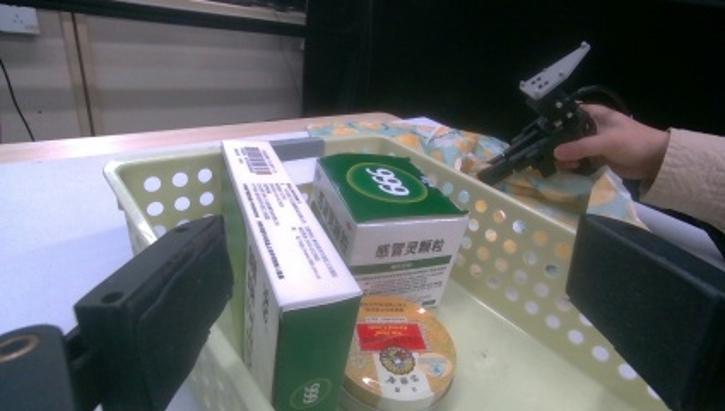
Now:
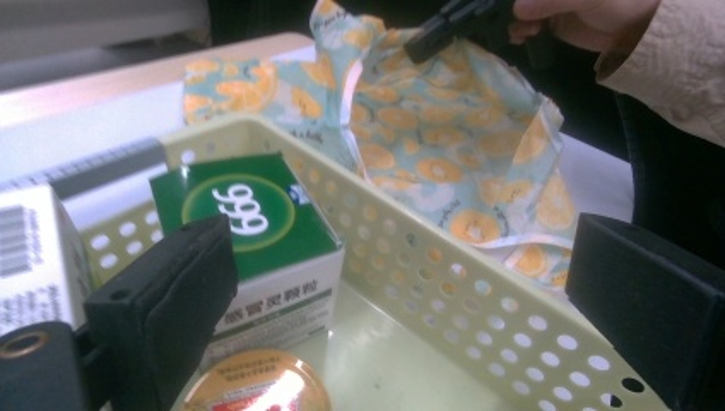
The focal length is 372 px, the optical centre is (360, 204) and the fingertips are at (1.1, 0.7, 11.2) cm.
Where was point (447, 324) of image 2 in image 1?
[549, 309]
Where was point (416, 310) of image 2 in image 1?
[517, 297]
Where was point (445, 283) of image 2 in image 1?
[549, 264]
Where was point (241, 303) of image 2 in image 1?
[390, 240]
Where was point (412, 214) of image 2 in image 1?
[519, 203]
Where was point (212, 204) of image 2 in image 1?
[367, 175]
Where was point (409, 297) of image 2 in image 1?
[512, 283]
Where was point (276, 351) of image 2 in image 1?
[403, 301]
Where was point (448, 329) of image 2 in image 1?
[551, 314]
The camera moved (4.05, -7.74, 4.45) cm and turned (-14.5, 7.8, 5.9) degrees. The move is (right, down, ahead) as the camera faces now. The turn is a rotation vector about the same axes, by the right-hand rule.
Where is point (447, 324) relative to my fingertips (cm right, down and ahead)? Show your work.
In image 1: (549, 309)
Lens distortion: small
Without the rotation = (549, 309) rotated by (14.5, -7.8, -5.9) degrees = (489, 194)
Shift in y = 194 - 324 = -130 px
Pixels from centre = 194 - 204 = -10 px
Depth = (focal length * move down - pixels from centre * move ahead) / shift = (372 * (-7.74) - (-10) * 4.45) / (-130) = (-2879.28 - (-44.5)) / (-130) = -2834.78 / (-130) = 21.8 cm
Right of the camera = (x - centre x) * depth / focal length = (447 - 360) * 21.8 / 372 = 5.1 cm
Down from the camera = (y - centre y) * depth / focal length = (324 - 204) * 21.8 / 372 = 7.0 cm
Offset = (right, down, depth) - fingertips = (5.1, 7.0, 21.8) - (1.1, 0.7, 11.2) = (4.0, 6.3, 10.6) cm
Between the fingers? no
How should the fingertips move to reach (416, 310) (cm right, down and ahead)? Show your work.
In image 1: (517, 297)
Lens distortion: small
Without the rotation = (517, 297) rotated by (14.5, -7.8, -5.9) degrees = (460, 186)
Shift in y = 186 - 310 = -124 px
Pixels from centre = 186 - 204 = -18 px
Depth = (focal length * move down - pixels from centre * move ahead) / shift = (372 * (-7.74) - (-18) * 4.45) / (-124) = (-2879.28 - (-80.1)) / (-124) = -2799.18 / (-124) = 22.6 cm
Right of the camera = (x - centre x) * depth / focal length = (416 - 360) * 22.6 / 372 = 3.4 cm
Down from the camera = (y - centre y) * depth / focal length = (310 - 204) * 22.6 / 372 = 6.4 cm
Offset = (right, down, depth) - fingertips = (3.4, 6.4, 22.6) - (1.1, 0.7, 11.2) = (2.3, 5.7, 11.4) cm
Between the fingers? no
